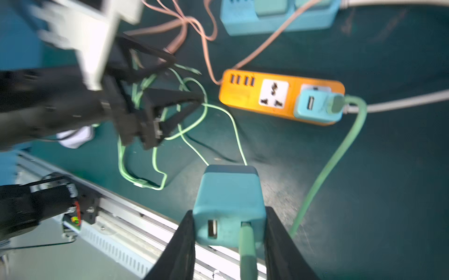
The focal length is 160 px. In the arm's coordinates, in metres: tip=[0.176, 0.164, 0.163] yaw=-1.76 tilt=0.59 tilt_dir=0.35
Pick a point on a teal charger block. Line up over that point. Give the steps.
Teal charger block: pixel (228, 193)
Going straight down, the gripper lands at: (225, 221)
Error right in the picture ≈ 0.003 m
Error up in the picture ≈ 0.017 m
Picture right, in the arm's axes = (cos(yaw), sin(yaw)) = (cos(-1.76), sin(-1.76)) = (-0.188, -0.982)
Picture up, in the arm's axes = (-sin(yaw), cos(yaw)) = (0.982, -0.188)
Move = error right × picture right + error up × picture up = 0.003 × (-0.188, -0.982) + 0.017 × (0.982, -0.188) = (0.016, -0.006) m
New position = tip + move = (0.176, 0.164) + (0.016, -0.006) = (0.192, 0.158) m
Distance to move = √(0.016² + (-0.006)²) = 0.017 m
Lined up before moving (within 0.02 m)? 0.017 < 0.02, so yes
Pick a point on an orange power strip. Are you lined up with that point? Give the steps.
Orange power strip: pixel (242, 91)
Going straight down, the gripper lands at: (225, 221)
Error right in the picture ≈ -0.019 m (measured parallel to the ground, though from here the point appears right of the landing spot)
Error up in the picture ≈ 0.111 m
Picture right, in the arm's axes = (cos(yaw), sin(yaw)) = (cos(-1.76), sin(-1.76)) = (-0.188, -0.982)
Picture up, in the arm's axes = (-sin(yaw), cos(yaw)) = (0.982, -0.188)
Move = error right × picture right + error up × picture up = -0.019 × (-0.188, -0.982) + 0.111 × (0.982, -0.188) = (0.113, -0.002) m
New position = tip + move = (0.176, 0.164) + (0.113, -0.002) = (0.289, 0.162) m
Distance to move = √(0.113² + (-0.002)²) = 0.113 m
Lined up (within 0.02 m)? 0.113 ≥ 0.02, so no
